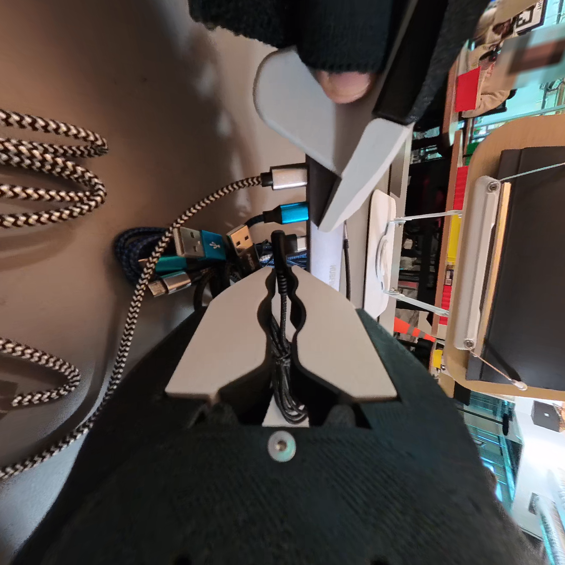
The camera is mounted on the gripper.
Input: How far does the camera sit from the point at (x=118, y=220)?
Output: 10.3cm or so.
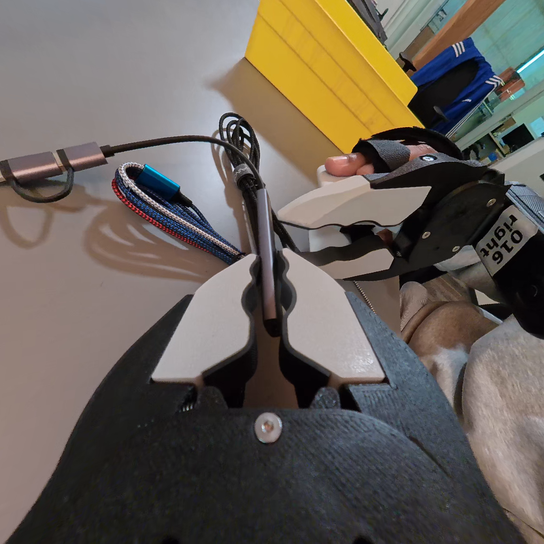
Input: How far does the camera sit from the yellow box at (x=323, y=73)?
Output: 31.8cm or so.
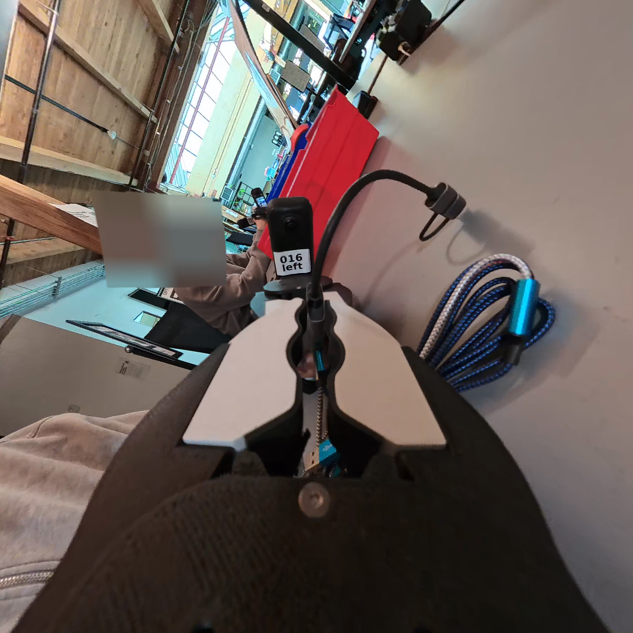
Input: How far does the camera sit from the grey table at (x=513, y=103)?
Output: 20.5cm or so.
